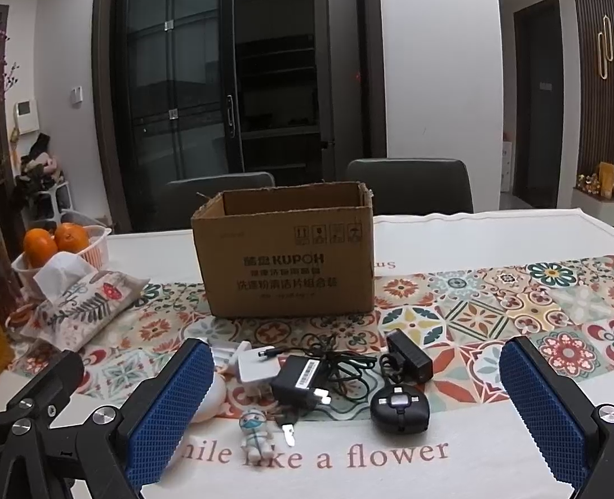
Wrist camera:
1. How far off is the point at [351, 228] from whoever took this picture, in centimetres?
40.7
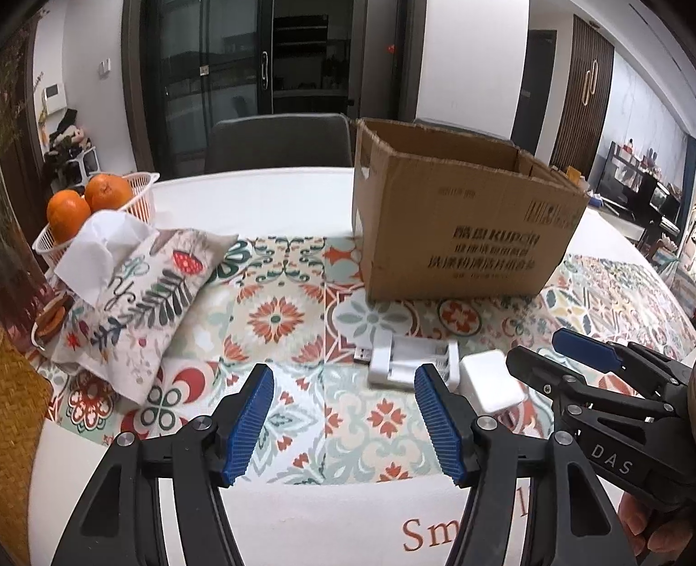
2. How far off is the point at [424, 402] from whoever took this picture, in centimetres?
10.1
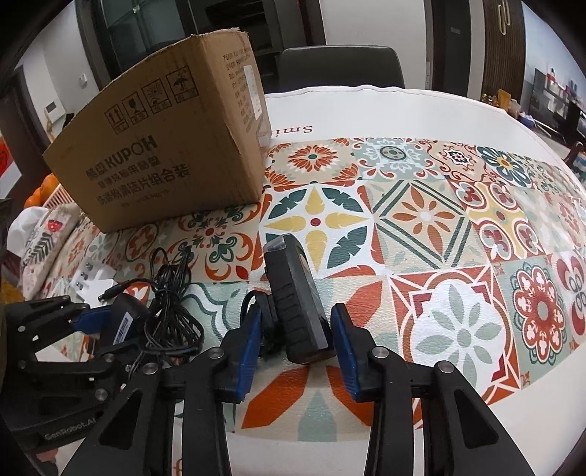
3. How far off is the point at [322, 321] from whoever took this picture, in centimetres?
10.0
